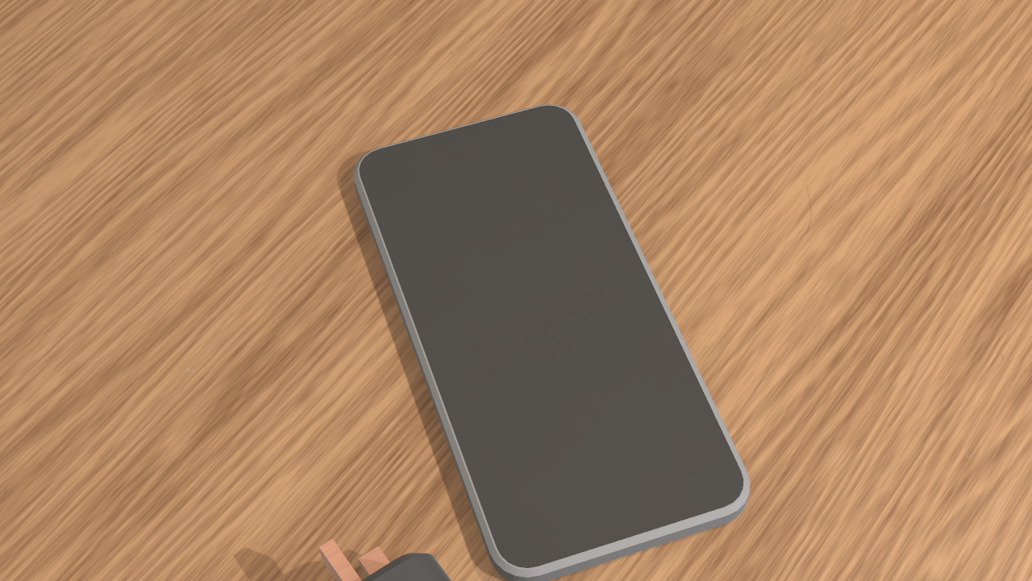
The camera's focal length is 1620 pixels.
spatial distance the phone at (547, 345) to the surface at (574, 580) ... 2.8 inches
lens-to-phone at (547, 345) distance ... 18.5 inches
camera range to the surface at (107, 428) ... 18.3 inches
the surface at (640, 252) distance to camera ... 19.3 inches
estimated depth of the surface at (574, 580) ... 17.2 inches
